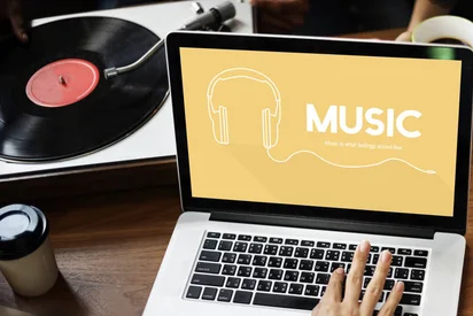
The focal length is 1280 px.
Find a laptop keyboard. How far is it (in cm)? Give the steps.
Position in the image: (296, 271)
Edge pixels: (195, 269), (425, 276)
Size in the image = √((425 − 195)² + (276 − 269)²) = 230 px
Actual size ≈ 26.6 cm
Depth = focal length × actual size ÷ size in the image = 1280 × 26.6 ÷ 230 = 148.0 cm
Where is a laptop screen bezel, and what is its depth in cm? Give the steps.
Position in the image: (325, 48)
Edge pixels: (171, 94), (470, 147)
Size in the image = √((470 − 171)² + (147 − 94)²) = 304 px
Actual size ≈ 34.7 cm
Depth = focal length × actual size ÷ size in the image = 1280 × 34.7 ÷ 304 = 146.1 cm
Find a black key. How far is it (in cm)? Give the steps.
Position in the image: (285, 301)
Edge pixels: (254, 299), (317, 303)
Size in the image = √((317 − 254)² + (303 − 299)²) = 63 px
Actual size ≈ 7.2 cm
Depth = focal length × actual size ÷ size in the image = 1280 × 7.2 ÷ 63 = 146.3 cm
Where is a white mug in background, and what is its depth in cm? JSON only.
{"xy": [448, 31], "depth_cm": 163.8}
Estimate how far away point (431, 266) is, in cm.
147.0
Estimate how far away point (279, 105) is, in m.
1.48
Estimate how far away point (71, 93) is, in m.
1.64
